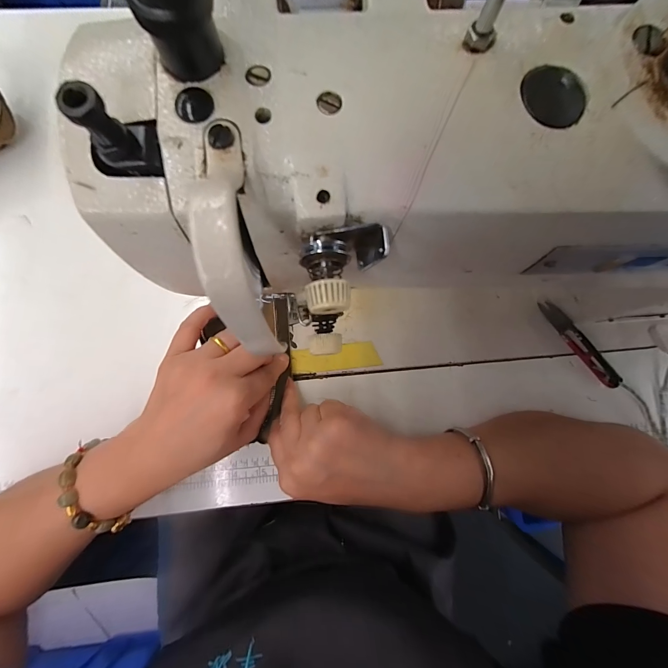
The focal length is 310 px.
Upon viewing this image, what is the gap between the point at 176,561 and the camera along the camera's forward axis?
448mm

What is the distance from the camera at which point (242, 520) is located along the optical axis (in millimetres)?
451

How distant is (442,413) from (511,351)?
3.75 inches

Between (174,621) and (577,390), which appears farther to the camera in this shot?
(174,621)

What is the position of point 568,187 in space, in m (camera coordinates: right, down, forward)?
(0.076, -0.047, 0.100)

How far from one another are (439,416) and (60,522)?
0.310 metres

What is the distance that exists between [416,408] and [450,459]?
0.243ft

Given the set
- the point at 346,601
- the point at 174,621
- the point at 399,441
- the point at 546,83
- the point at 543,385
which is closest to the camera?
the point at 546,83

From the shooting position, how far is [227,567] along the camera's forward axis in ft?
1.294

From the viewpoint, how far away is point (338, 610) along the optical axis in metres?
0.255

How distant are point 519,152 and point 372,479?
0.675 ft

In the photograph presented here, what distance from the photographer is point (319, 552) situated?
385 millimetres

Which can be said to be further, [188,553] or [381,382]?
[188,553]

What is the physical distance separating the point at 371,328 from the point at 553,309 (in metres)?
0.181

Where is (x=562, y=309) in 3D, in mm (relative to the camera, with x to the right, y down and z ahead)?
(225, -24, 304)

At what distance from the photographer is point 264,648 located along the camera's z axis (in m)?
0.228

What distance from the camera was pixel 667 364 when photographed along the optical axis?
30.1 centimetres

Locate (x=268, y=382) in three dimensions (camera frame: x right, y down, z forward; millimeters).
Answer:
(-54, 40, 257)

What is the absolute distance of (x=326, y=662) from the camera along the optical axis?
0.218 m

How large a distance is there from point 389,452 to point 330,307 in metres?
0.170

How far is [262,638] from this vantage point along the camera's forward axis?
9.27 inches

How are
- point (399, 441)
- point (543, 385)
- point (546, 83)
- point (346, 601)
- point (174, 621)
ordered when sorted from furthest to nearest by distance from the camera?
1. point (174, 621)
2. point (543, 385)
3. point (346, 601)
4. point (399, 441)
5. point (546, 83)

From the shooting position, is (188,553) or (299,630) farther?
(188,553)
